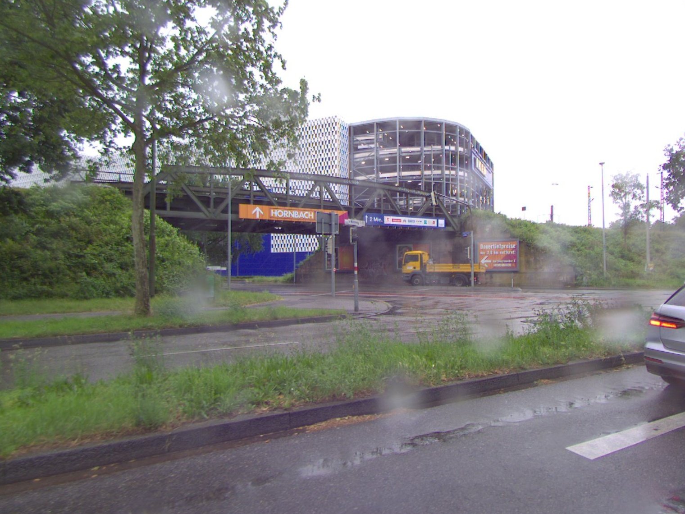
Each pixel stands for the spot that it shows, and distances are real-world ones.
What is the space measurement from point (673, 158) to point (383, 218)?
4213 cm

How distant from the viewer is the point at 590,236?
152 feet

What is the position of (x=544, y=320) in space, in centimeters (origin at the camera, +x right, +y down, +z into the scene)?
(338, 102, 725)

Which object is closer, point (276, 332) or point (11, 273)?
point (276, 332)

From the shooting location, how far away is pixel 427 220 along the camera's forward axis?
41.0 metres

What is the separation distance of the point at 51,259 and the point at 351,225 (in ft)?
47.7

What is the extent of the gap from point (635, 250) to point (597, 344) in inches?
1964

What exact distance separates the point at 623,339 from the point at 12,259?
24.9 metres

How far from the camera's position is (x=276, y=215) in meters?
34.3

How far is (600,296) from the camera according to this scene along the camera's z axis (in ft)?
29.9

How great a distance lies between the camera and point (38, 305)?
16716 millimetres

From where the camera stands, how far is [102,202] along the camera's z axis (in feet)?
89.6

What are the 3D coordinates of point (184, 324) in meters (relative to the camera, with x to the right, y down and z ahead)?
(-3.99, 1.65, 11.41)

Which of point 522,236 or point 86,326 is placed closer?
point 86,326

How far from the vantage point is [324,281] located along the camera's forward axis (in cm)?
3951

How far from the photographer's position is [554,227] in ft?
154

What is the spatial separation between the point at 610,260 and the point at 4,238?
43.4 metres

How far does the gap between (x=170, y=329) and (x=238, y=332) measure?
6.16 feet

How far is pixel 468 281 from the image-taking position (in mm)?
34066

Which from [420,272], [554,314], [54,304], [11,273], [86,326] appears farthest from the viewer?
[420,272]

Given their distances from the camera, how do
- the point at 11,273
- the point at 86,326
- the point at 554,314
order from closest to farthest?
the point at 554,314
the point at 86,326
the point at 11,273

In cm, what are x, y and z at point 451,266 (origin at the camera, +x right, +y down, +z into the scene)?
(903, 75, 3626)

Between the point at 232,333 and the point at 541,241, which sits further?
the point at 541,241
